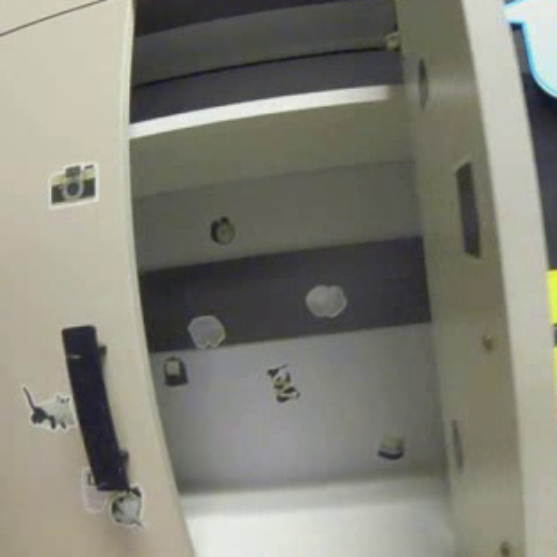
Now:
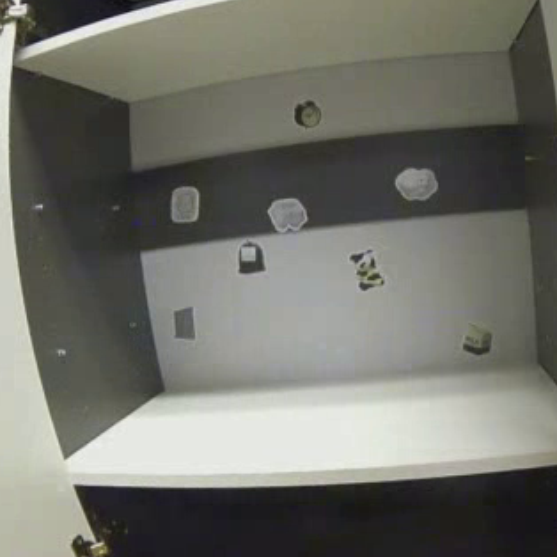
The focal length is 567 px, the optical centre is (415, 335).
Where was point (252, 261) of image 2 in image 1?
[176, 375]
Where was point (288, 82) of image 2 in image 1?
[205, 197]
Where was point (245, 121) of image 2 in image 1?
[166, 238]
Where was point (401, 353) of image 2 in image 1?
[318, 462]
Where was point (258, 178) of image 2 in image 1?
[181, 294]
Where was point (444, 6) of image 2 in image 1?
[335, 134]
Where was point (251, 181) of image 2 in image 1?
[176, 297]
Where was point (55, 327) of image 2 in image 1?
out of view
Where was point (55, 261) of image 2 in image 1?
out of view
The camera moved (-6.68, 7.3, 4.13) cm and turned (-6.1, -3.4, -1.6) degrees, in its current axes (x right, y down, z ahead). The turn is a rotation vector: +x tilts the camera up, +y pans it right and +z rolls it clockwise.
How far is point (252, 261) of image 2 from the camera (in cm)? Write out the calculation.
Same point in image 1: (176, 375)
Lens distortion: too large to triangulate
Estimated depth: about 65.8 cm
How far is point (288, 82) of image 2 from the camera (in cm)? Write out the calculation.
Same point in image 1: (205, 197)
Lens distortion: too large to triangulate
Estimated depth: about 60.9 cm
